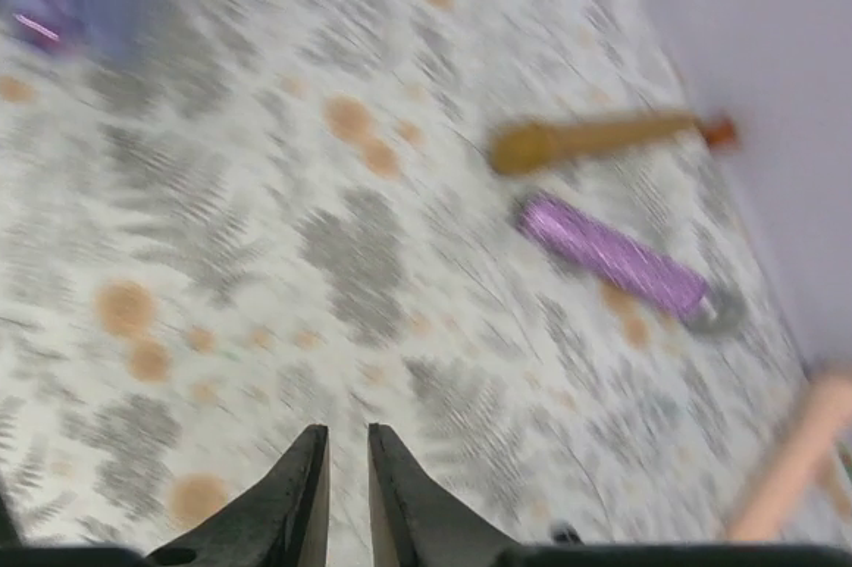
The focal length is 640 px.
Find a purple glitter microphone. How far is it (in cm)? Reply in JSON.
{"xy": [554, 224], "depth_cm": 52.9}
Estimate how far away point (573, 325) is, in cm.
56.2
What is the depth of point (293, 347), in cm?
48.1
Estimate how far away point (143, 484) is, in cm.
43.5
